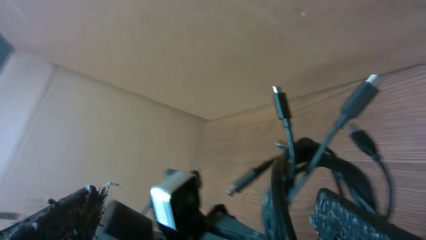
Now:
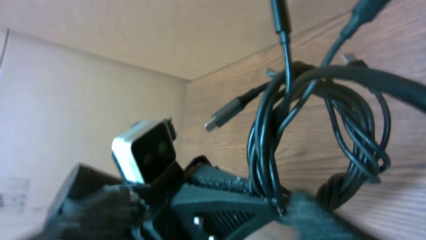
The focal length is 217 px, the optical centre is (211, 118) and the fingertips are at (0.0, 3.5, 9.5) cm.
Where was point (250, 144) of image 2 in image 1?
[263, 207]
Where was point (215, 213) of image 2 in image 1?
out of view
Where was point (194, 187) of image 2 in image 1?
[216, 236]
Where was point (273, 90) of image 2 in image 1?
[281, 164]
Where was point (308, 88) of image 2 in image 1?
[313, 162]
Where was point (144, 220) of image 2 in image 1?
out of view
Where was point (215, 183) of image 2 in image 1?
[236, 235]
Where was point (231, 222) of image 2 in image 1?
out of view
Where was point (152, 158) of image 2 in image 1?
[182, 207]
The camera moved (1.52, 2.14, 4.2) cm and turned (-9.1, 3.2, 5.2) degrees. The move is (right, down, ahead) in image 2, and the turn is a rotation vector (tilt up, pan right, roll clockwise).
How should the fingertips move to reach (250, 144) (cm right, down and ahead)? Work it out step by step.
Same point in image 1: (263, 207)
Lens distortion: small
Without the rotation = (263, 207) rotated by (9.1, -3.2, -5.2) degrees = (254, 164)
Shift in y = 164 - 144 = 20 px
Pixels from centre = 164 - 118 = 46 px
Depth = (focal length × move down - pixels from centre × move ahead) / shift = (217 × 2.14 - 46 × 4.2) / 20 = (464.38 - 193.2) / 20 = 271.18 / 20 = 13.6 cm
Right of the camera = (x - centre x) × depth / focal length = (250 - 211) × 13.6 / 217 = 2.4 cm
Down from the camera = (y - centre y) × depth / focal length = (144 - 118) × 13.6 / 217 = 1.6 cm
Offset = (right, down, depth) - fingertips = (2.4, 1.6, 13.6) - (0.0, 3.5, 9.5) = (2.4, -1.9, 4.1) cm
Between the fingers? no
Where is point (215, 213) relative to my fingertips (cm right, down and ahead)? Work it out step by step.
Same point in image 1: out of view, so can't triangulate
Depth ≈ 16.5 cm
Right of the camera = (x - centre x) × depth / focal length = (215 - 211) × 16.5 / 217 = 0.3 cm
Down from the camera = (y - centre y) × depth / focal length = (213 - 118) × 16.5 / 217 = 7.2 cm
Offset = (right, down, depth) - fingertips = (0.3, 7.2, 16.5) - (0.0, 3.5, 9.5) = (0.3, 3.7, 7.0) cm
Between the fingers? no
